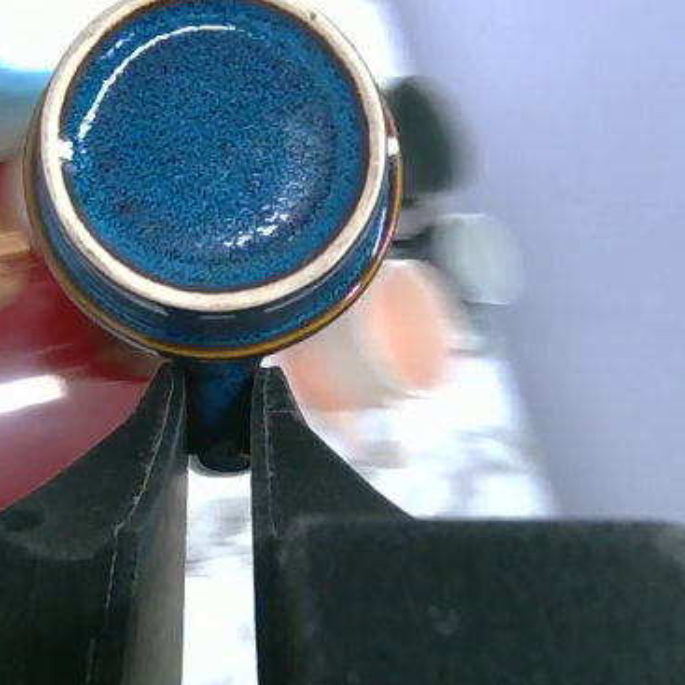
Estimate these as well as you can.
Viewed in portrait after an anticlockwise quarter-turn, does the dark blue mug lie toward the bottom or top?
Answer:
bottom
To centre the dark blue mug in the photo, should the dark blue mug be slid right or left, as seen from the camera?
Answer:
right
